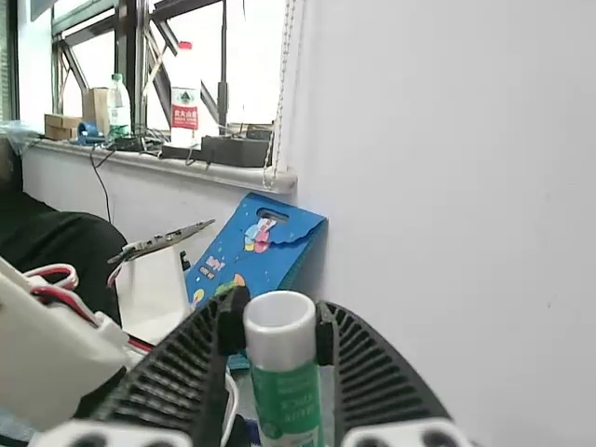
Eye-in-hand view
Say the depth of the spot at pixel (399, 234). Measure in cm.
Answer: 55.3 cm
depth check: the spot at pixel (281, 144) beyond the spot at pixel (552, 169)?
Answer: yep
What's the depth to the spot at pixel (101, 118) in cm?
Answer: 124.8 cm
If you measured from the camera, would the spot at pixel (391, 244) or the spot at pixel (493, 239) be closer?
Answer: the spot at pixel (493, 239)
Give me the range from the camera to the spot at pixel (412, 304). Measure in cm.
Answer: 54.4 cm
